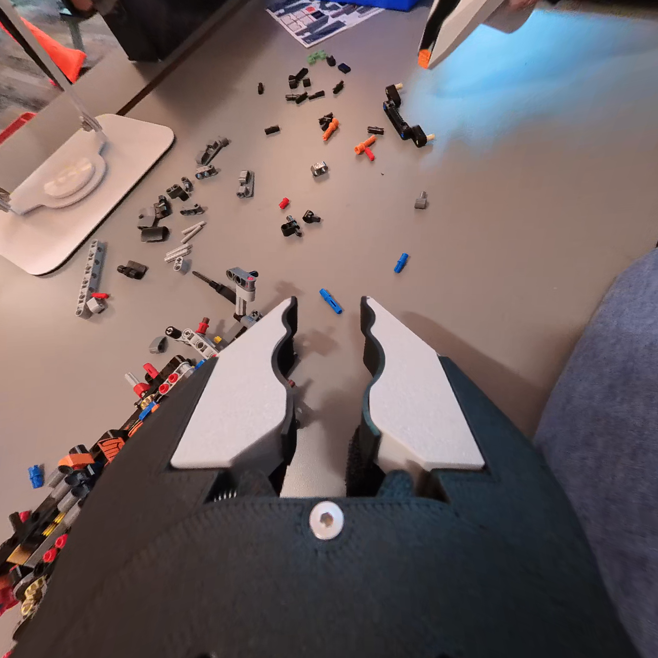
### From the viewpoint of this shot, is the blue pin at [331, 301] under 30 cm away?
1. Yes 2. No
1

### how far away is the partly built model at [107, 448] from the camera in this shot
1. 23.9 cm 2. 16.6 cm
2

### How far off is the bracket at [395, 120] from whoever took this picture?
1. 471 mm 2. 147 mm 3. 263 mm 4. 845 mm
3

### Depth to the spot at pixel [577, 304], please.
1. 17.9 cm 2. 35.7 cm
1

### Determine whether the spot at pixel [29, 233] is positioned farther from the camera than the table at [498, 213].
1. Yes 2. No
1

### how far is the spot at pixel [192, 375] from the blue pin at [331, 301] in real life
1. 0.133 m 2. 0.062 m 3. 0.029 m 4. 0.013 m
1

